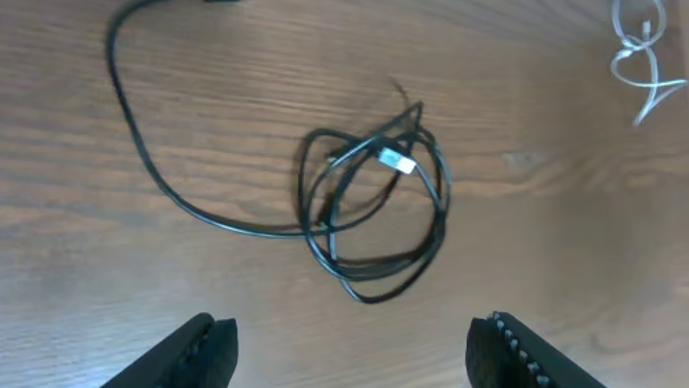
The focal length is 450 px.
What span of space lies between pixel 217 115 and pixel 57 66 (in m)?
0.104

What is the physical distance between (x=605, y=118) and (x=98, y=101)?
63.7 cm

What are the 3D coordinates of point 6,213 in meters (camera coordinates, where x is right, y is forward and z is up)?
(-0.199, 0.266, -0.011)

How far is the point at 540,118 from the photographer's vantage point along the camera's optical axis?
548 mm

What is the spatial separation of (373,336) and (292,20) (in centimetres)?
28.1

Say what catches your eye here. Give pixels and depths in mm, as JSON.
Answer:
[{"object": "coil", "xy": [373, 200], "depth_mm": 406}]

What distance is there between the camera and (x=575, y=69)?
0.602 metres

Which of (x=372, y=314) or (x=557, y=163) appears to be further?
(x=557, y=163)

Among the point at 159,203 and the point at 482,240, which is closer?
the point at 159,203

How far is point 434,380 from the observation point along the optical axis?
0.426 metres

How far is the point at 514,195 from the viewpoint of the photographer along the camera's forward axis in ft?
1.671

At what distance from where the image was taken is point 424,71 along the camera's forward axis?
452mm

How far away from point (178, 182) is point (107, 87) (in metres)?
0.078

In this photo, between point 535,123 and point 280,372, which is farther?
point 535,123

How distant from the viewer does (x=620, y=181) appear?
63.7cm

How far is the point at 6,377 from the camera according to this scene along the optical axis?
0.858 feet

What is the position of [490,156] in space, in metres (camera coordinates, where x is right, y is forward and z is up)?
(0.163, 0.493, 0.042)

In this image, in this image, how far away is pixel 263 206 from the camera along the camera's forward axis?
1.149ft
